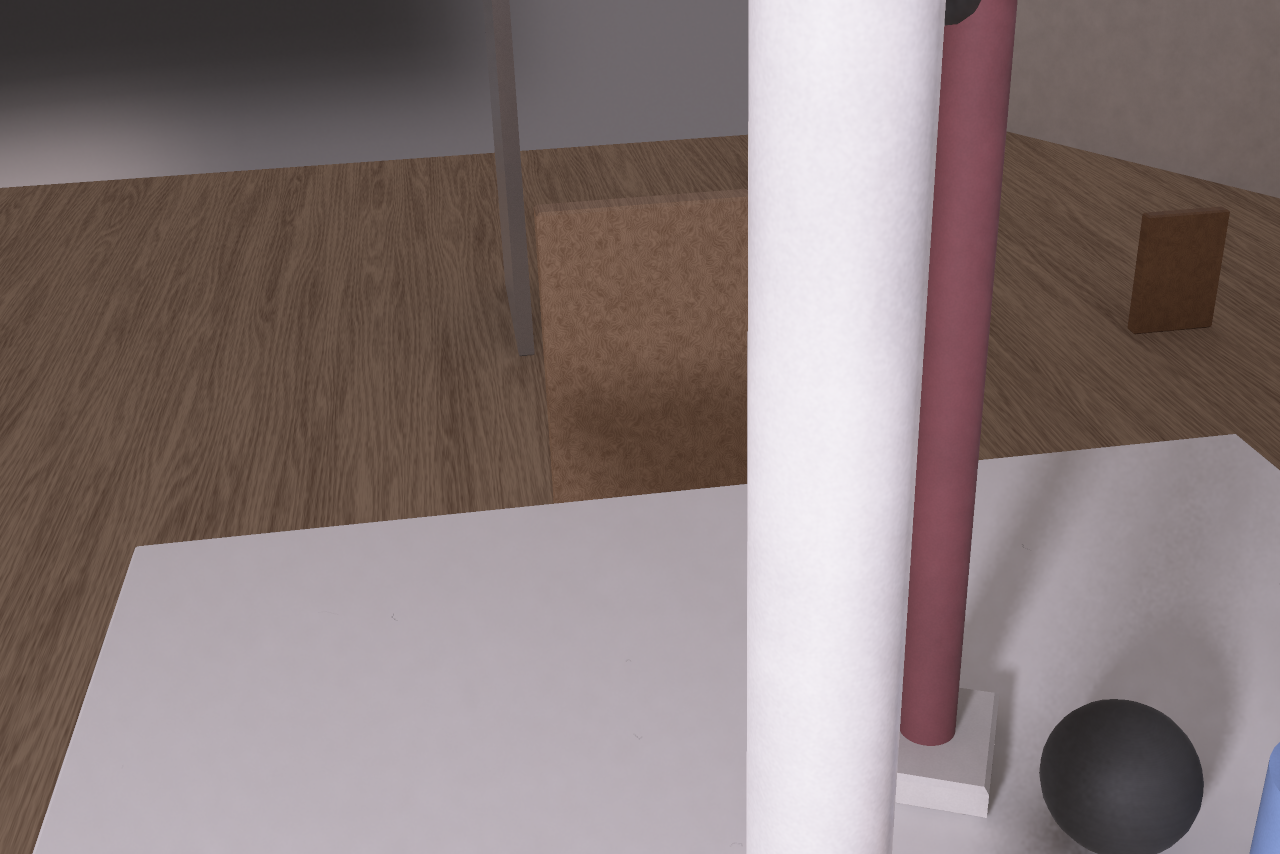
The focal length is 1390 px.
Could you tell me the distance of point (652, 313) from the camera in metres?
1.792

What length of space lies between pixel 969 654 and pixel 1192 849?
0.137m

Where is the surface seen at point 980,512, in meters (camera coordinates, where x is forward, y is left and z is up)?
(0.741, -0.181, -0.046)

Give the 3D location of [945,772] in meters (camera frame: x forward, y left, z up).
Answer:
(0.535, -0.117, -0.133)

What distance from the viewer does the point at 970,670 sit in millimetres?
617

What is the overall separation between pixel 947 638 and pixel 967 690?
6.4cm

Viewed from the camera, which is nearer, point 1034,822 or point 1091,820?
point 1091,820

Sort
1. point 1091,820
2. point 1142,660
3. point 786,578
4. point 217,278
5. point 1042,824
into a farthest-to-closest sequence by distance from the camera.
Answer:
point 217,278 > point 1142,660 > point 1042,824 > point 1091,820 > point 786,578

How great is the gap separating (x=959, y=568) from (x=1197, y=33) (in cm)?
400.7

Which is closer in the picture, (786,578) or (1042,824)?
(786,578)

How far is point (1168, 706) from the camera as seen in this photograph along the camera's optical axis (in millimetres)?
590

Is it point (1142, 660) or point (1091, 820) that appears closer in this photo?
point (1091, 820)

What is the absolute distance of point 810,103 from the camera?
170mm

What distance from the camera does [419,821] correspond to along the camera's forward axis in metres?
0.541

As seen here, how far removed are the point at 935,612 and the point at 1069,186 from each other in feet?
12.705

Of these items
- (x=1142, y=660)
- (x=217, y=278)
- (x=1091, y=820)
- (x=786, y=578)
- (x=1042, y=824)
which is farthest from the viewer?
(x=217, y=278)

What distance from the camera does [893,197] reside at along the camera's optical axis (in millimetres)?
175

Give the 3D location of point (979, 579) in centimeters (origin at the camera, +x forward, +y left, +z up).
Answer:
(68.3, -16.7, -7.5)

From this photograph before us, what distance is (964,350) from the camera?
47.4 cm

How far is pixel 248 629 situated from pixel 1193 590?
453 millimetres

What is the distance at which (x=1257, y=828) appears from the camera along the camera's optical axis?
0.472 meters

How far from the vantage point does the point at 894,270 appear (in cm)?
17.9

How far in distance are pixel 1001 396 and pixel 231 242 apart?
87.12 inches
